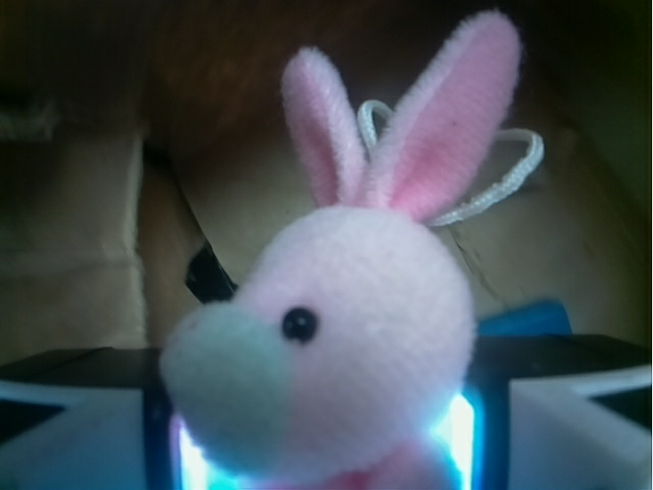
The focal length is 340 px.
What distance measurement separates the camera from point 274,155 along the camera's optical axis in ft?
0.478

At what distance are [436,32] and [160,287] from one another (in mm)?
165

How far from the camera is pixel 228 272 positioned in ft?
0.464

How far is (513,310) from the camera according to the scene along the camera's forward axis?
132mm

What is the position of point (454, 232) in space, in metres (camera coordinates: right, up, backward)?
(0.059, 0.007, -0.136)

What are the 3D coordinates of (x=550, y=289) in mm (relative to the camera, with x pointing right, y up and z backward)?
(99, -16, -133)

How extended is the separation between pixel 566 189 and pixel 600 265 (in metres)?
0.036

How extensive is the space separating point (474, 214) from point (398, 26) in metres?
0.091

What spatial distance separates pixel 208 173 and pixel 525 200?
136 millimetres

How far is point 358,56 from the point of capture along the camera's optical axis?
0.143m

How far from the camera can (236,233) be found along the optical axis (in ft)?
0.471

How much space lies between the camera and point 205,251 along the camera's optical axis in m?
0.145

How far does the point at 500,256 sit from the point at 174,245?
0.136 metres

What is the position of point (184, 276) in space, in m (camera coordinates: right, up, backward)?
(-0.054, -0.011, -0.143)

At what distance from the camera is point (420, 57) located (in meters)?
0.144

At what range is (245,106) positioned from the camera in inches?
5.80

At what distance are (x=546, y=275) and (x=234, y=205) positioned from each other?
0.439 feet

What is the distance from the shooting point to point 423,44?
14.4cm
